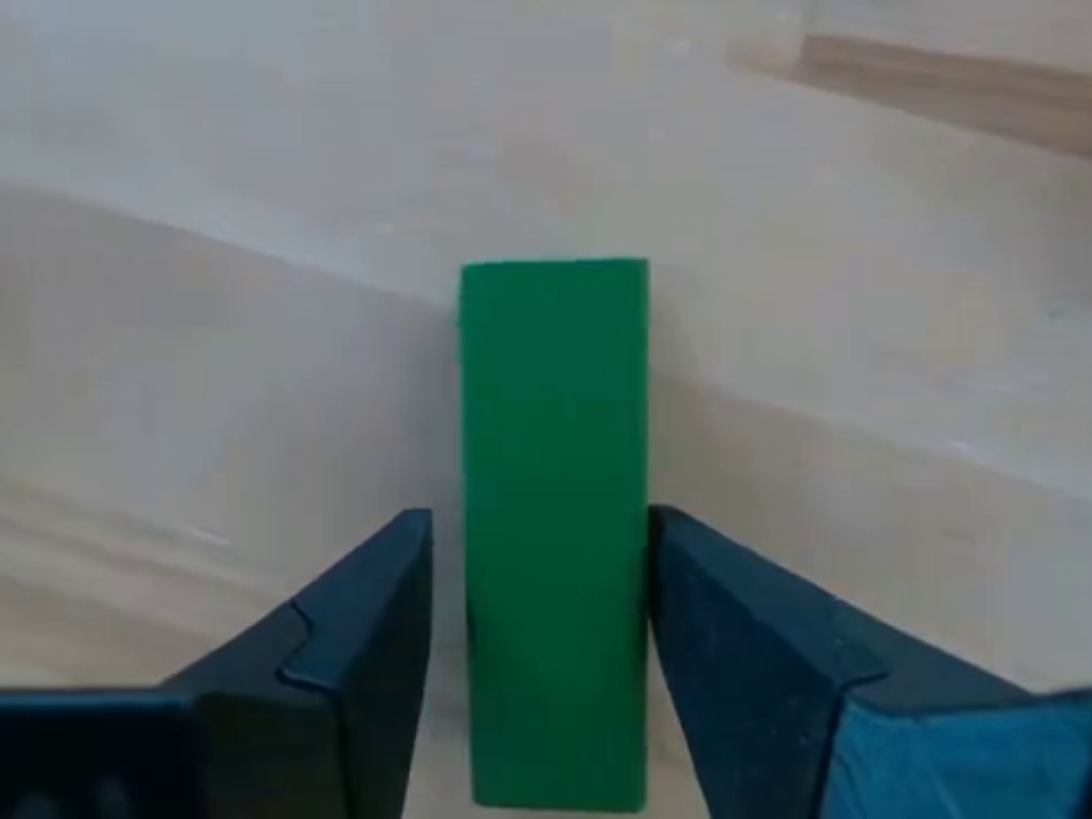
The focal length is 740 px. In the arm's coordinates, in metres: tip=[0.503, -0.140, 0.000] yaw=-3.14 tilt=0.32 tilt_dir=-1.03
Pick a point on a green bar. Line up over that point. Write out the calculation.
Green bar: pixel (553, 522)
Where the gripper would land: (553, 535)
Error right in the image ≈ 0.001 m
Error up in the image ≈ 0.005 m
Image right, in the arm's axes = (cos(yaw), sin(yaw)) = (cos(-3.14), sin(-3.14)) = (-1.000, -0.002)
Image up, in the arm's axes = (-sin(yaw), cos(yaw)) = (0.002, -1.000)
Move = error right * image right + error up * image up = 0.001 * (-1.000, -0.002) + 0.005 * (0.002, -1.000) = (-0.001, -0.005) m
Goal = tip + move = (0.503, -0.140) + (-0.001, -0.005) = (0.502, -0.145) m
Length of the move = sqrt((-0.001)^2 + (-0.005)^2) = 0.005 m
Lined up before the move (within 0.02 m)? 0.005 < 0.02, so yes
